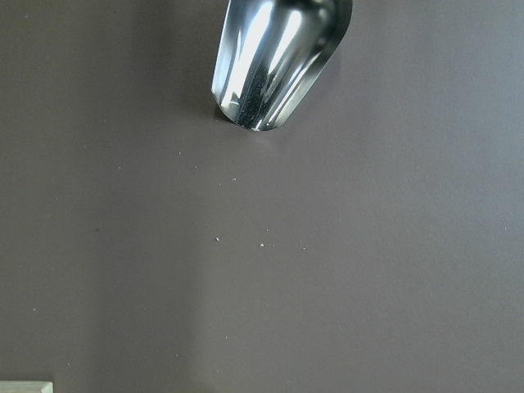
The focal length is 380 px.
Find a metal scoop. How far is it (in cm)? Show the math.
Position in the image: (275, 56)
Endpoints: (219, 48), (322, 69)
Apparent span = √((322 − 219)² + (69 − 48)²) = 105 px
True span ≈ 8.6 cm
Depth = focal length × true span ÷ apparent span = 380 × 8.6 ÷ 105 = 31.1 cm
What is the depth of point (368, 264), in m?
0.339
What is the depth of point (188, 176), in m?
0.336
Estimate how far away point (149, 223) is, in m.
0.335
